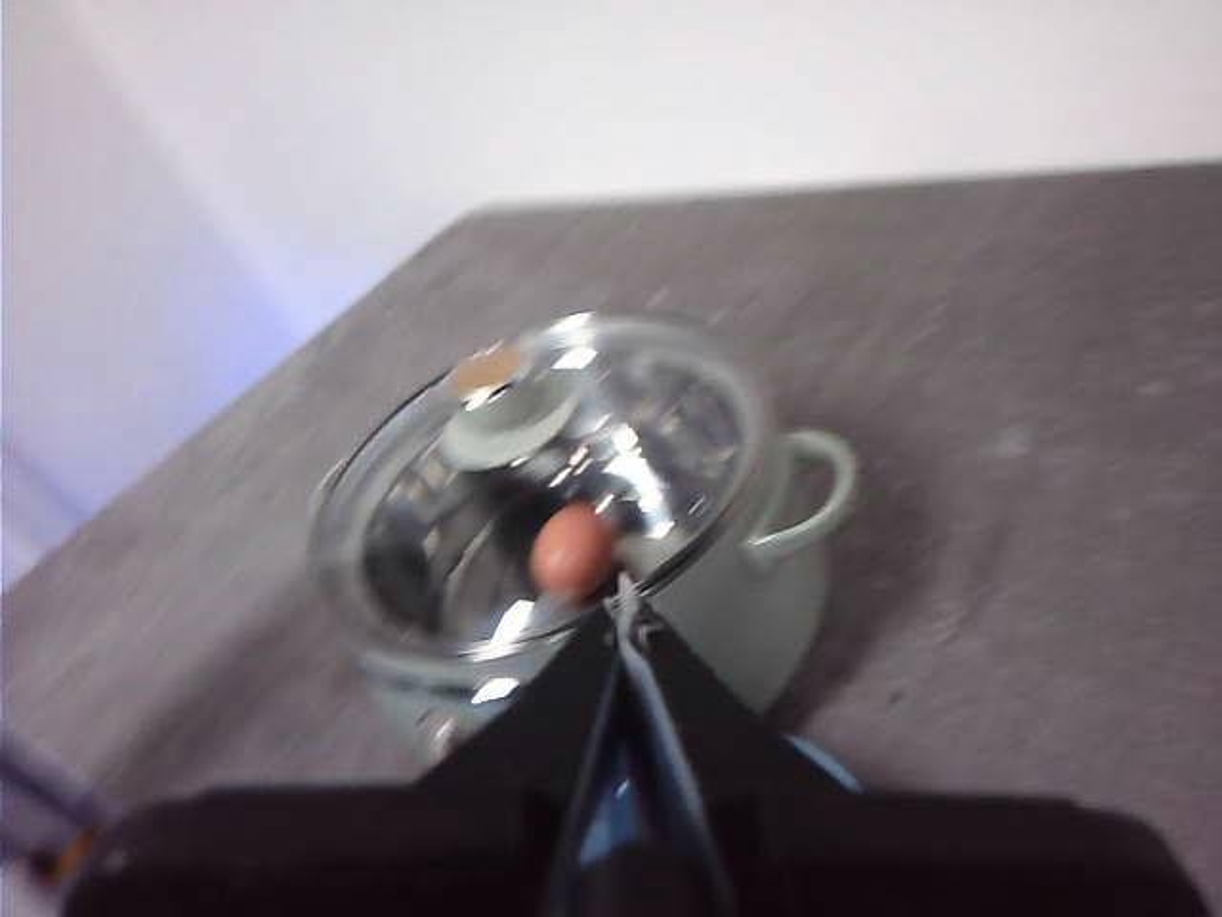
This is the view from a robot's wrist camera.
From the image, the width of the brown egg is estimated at 2.0 inches.
